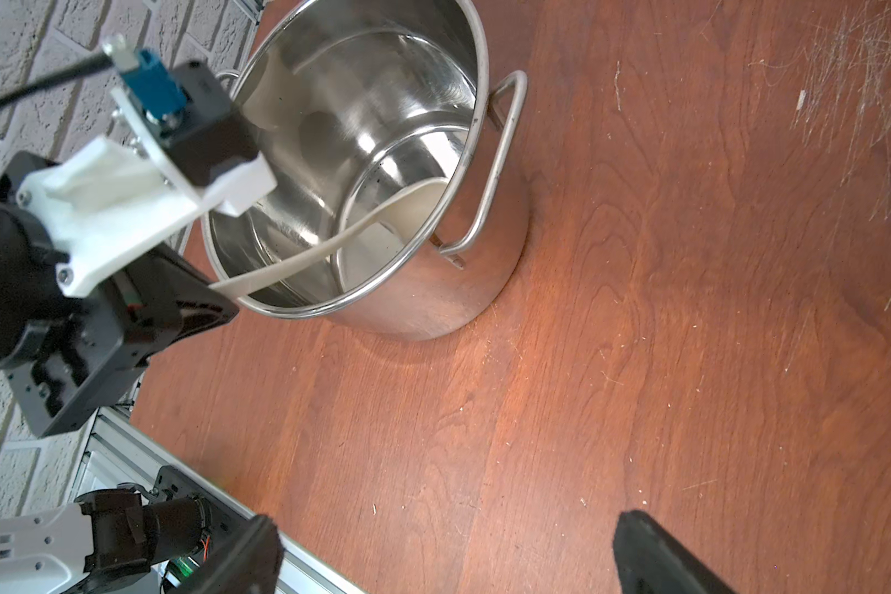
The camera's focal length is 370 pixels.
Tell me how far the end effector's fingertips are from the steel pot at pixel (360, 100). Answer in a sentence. Measured from the fingertips, the steel pot at pixel (360, 100) is 41.7 cm away.
